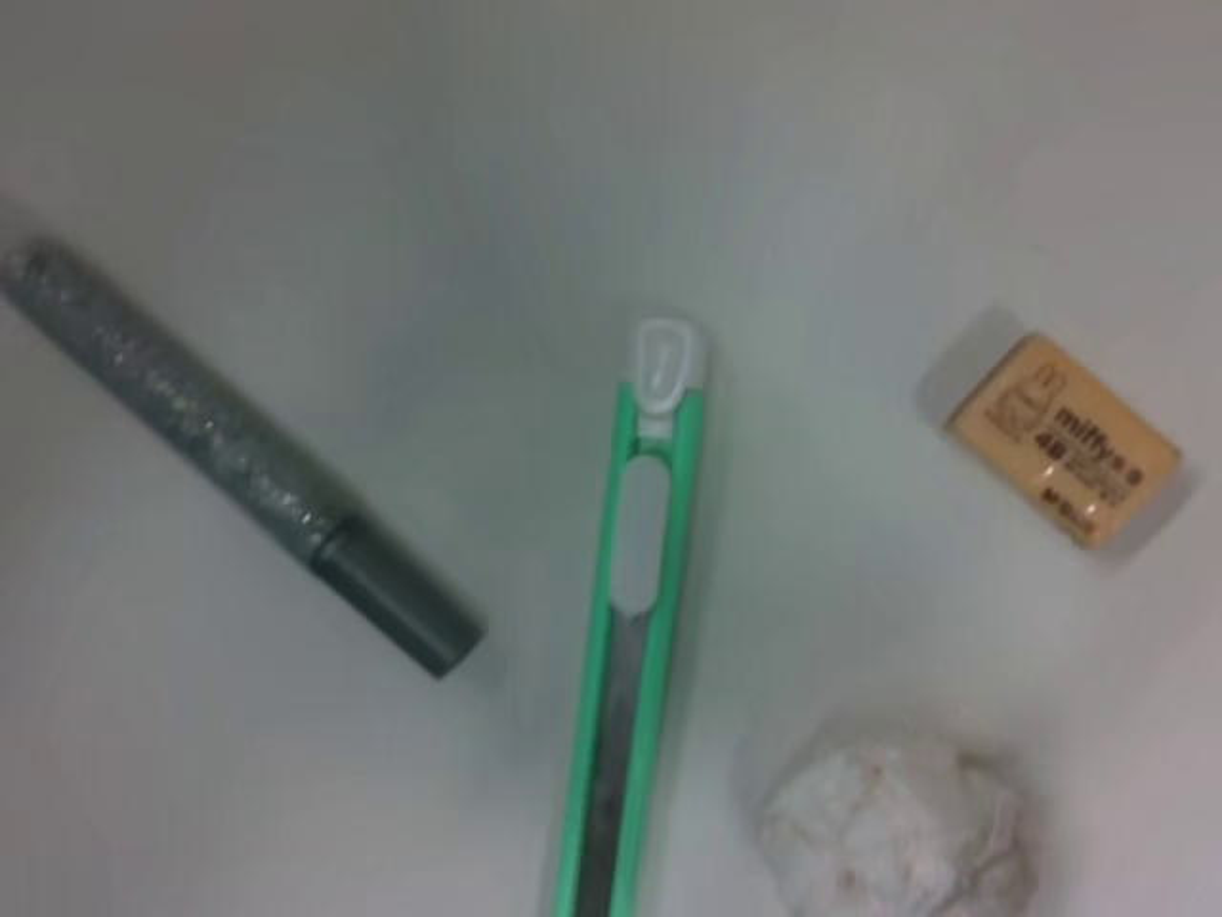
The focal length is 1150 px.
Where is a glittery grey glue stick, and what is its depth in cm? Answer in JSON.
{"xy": [231, 461], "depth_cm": 21.9}
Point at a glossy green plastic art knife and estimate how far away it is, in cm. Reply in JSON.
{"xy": [631, 633], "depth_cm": 20.9}
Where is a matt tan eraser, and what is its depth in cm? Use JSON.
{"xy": [1064, 440], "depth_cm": 19.4}
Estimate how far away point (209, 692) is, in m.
0.228
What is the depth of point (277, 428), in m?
0.224
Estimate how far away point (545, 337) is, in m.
0.217
